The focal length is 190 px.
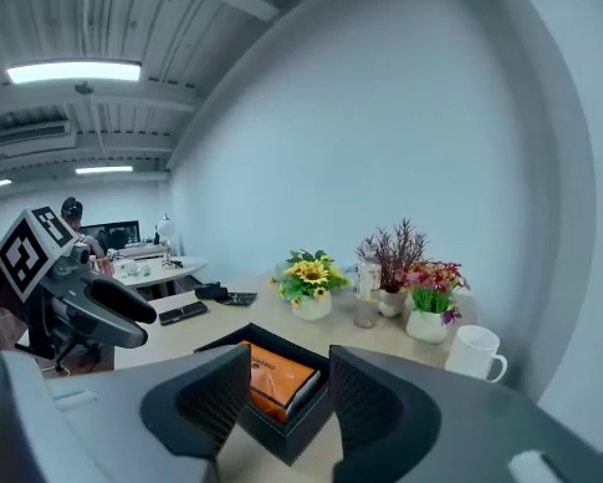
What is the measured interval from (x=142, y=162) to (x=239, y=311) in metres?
5.387

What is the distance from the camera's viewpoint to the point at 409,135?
2.335ft

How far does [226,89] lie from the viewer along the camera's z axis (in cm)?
173.5

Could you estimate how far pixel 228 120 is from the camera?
5.734 ft

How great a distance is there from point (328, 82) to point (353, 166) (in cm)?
56.6

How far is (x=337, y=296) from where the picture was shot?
0.689 m

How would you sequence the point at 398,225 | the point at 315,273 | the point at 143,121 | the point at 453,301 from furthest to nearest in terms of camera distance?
the point at 143,121, the point at 398,225, the point at 315,273, the point at 453,301

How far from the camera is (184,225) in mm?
3098

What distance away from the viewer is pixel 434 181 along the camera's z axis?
0.672 meters

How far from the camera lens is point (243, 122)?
5.148ft

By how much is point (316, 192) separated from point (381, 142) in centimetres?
45.1

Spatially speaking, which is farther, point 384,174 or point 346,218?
point 346,218

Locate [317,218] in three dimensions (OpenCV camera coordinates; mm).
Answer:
(97, -139, 1120)

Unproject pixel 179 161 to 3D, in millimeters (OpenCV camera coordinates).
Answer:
(-2322, -1584, 3080)

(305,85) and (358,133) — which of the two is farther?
(305,85)

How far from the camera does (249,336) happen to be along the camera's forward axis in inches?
12.98

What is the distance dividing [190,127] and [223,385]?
3470mm

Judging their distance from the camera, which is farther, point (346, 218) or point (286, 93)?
point (286, 93)

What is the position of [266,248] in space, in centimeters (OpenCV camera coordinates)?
(-27.9, 5.4, 148.0)

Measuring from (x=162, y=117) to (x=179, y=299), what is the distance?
11.851 feet

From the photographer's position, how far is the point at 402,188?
2.535 ft

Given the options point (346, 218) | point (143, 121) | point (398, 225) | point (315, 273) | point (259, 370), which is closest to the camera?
point (259, 370)

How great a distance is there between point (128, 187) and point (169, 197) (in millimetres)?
1266
